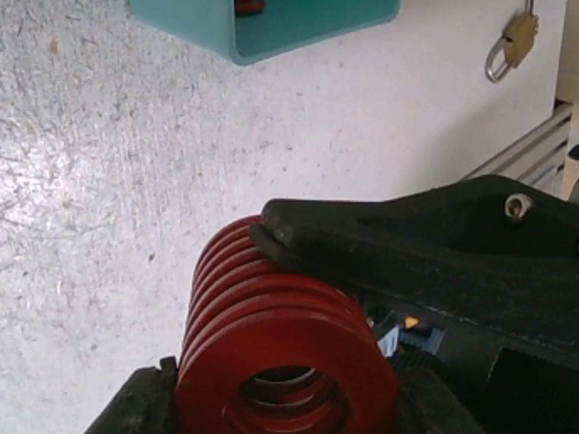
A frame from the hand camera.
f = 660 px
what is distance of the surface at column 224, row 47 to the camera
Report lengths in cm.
23.4 cm

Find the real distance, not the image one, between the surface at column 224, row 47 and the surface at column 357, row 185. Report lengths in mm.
232 mm

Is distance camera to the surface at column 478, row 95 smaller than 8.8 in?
no

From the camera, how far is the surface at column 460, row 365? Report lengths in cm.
13.7 cm

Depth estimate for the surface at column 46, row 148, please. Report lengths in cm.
27.0 cm

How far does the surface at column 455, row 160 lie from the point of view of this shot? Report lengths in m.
0.551 m

